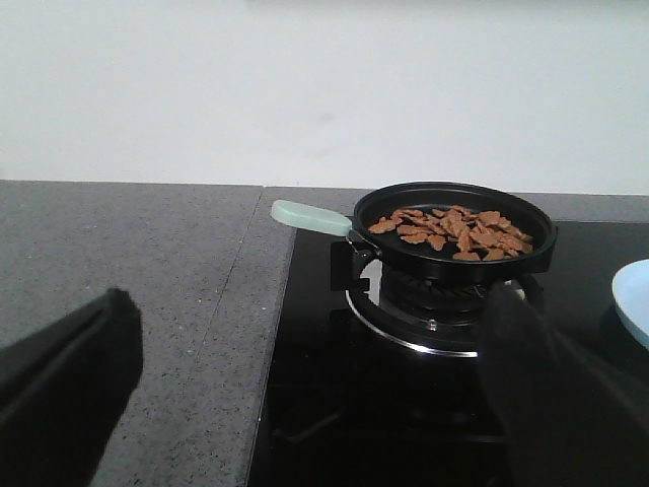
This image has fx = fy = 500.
I wonder if the point at (402, 156) is further away from the camera than the point at (316, 429).
yes
Depth of the point at (167, 54) from the viewer in mm? No need to be exact.
It's roughly 648 mm from the lens.
Which is the more distant of the point at (169, 413) and the point at (176, 142)?
The point at (176, 142) is deeper.
If you measured from the camera, would the point at (525, 333) or the point at (86, 140) be closer?
Should be the point at (525, 333).
Measure the point at (402, 156) to the point at (525, 333), straight line. I need it in mm. No need to be exact.
Just about 627 mm.
